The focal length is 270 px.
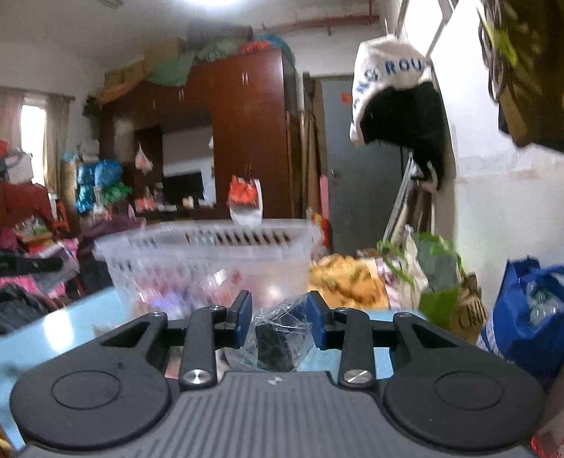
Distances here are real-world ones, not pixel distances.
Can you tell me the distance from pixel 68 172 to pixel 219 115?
7.473 ft

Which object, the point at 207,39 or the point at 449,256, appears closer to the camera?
the point at 449,256

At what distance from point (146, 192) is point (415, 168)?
10.024 feet

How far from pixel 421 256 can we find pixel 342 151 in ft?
6.869

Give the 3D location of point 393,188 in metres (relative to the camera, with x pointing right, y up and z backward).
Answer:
(1.122, 0.409, -2.574)

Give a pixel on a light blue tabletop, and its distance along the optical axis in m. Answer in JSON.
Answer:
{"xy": [55, 328], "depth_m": 0.302}

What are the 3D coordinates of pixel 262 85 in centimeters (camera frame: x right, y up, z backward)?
(-18.5, 139.7, -240.9)

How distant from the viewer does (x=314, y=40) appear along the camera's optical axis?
2689 millimetres

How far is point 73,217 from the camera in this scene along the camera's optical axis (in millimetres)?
2836

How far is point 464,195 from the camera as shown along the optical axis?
0.959 metres

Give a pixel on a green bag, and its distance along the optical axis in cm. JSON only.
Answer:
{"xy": [436, 277], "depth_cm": 68.1}

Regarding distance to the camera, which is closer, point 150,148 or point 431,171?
point 431,171

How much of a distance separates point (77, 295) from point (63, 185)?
9.922 ft

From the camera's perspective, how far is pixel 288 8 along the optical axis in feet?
8.248

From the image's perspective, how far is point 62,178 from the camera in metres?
2.815

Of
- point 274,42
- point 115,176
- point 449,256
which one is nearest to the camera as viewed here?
point 449,256

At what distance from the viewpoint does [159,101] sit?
108.18 inches

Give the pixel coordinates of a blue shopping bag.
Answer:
[532,317]

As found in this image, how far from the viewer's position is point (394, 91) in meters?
1.137

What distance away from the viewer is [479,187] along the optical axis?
798 mm
